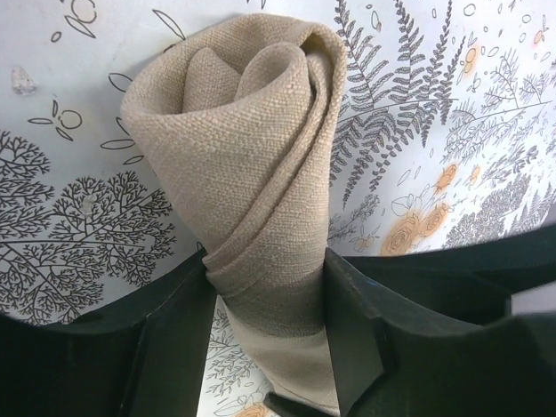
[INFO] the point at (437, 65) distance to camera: 18 centimetres
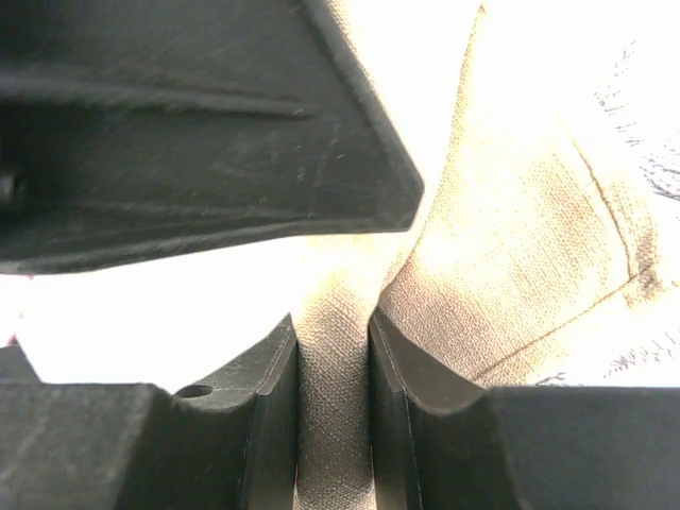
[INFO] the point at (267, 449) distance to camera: 7 centimetres
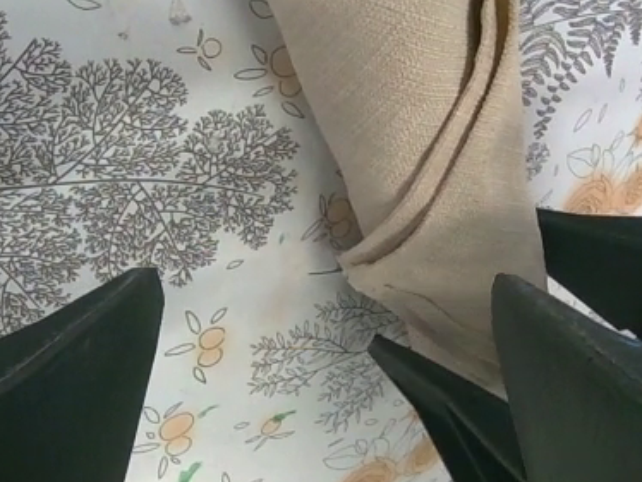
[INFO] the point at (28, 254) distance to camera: 18 centimetres
